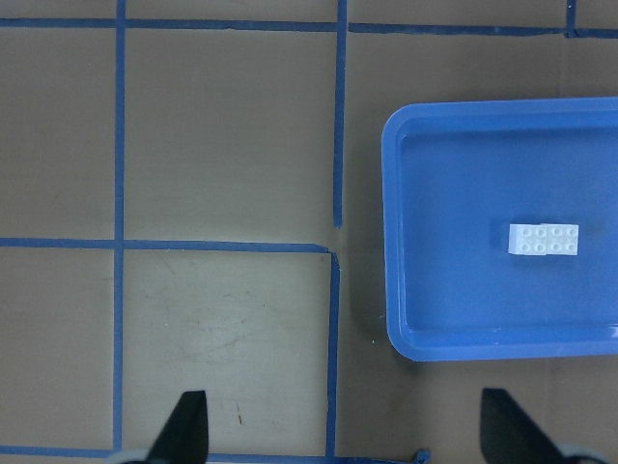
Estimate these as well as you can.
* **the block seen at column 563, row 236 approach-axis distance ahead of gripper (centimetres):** 31.7
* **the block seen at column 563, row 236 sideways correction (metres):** 0.250 right
